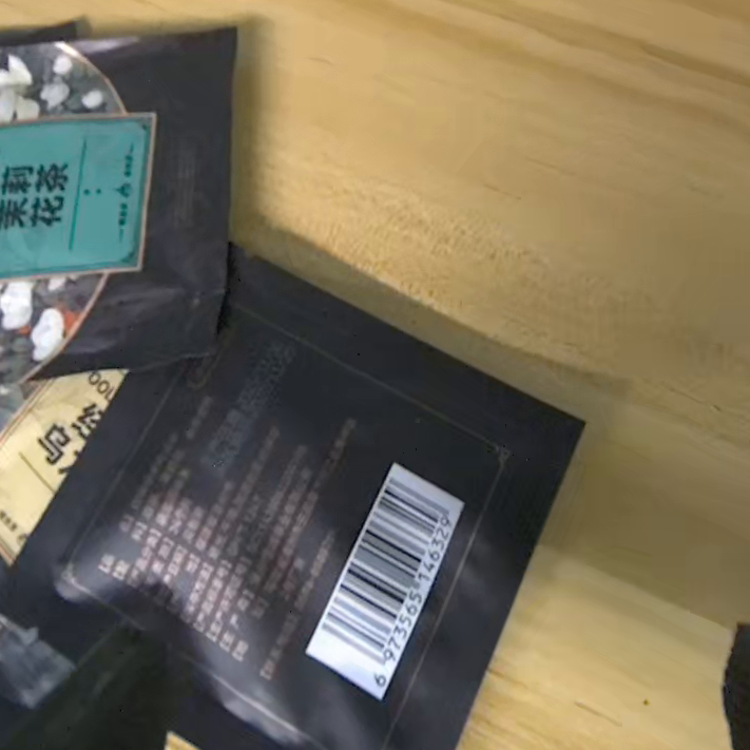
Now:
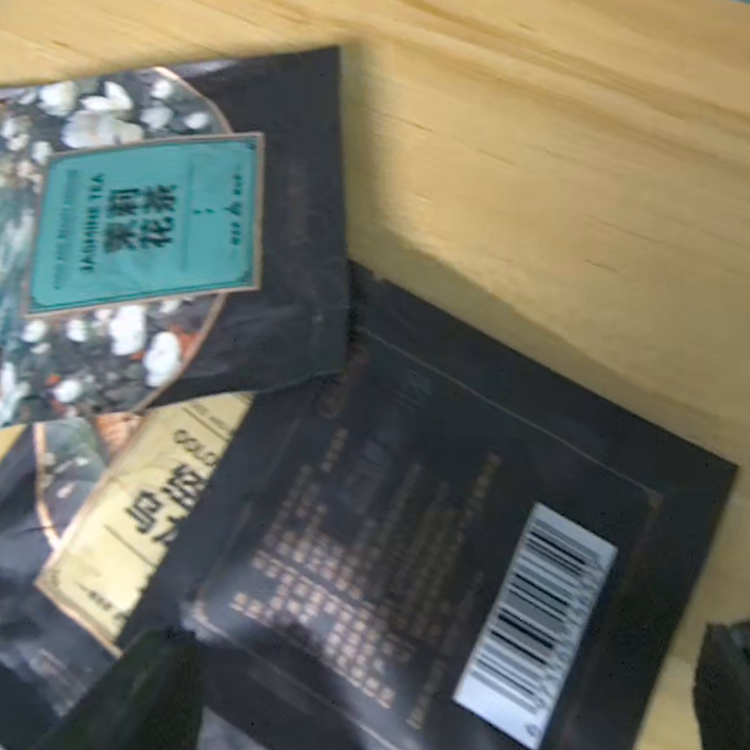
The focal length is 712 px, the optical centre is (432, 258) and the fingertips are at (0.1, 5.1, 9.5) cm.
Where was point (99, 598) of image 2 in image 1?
[7, 519]
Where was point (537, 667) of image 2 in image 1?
[386, 620]
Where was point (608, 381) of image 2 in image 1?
[467, 341]
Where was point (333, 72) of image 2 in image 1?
[229, 53]
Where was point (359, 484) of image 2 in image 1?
[220, 450]
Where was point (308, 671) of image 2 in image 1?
[169, 627]
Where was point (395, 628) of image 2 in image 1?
[250, 585]
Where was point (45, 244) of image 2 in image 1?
out of view
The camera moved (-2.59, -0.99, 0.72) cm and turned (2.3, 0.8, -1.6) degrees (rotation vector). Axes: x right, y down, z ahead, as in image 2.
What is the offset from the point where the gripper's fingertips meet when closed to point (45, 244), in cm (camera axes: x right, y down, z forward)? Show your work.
Same point in image 1: out of view, so can't triangulate
Estimated depth ~ 15.8 cm
Right of the camera = (x - centre x) * depth / focal length = (45 - 432) * 15.8 / 712 = -8.6 cm
Down from the camera = (y - centre y) * depth / focal length = (244 - 258) * 15.8 / 712 = -0.3 cm
From the fingertips = (right, down, depth) - fingertips = (-8.6, -0.3, 15.8) - (0.1, 5.1, 9.5) = (-8.7, -5.4, 6.3) cm
Between the fingers? no
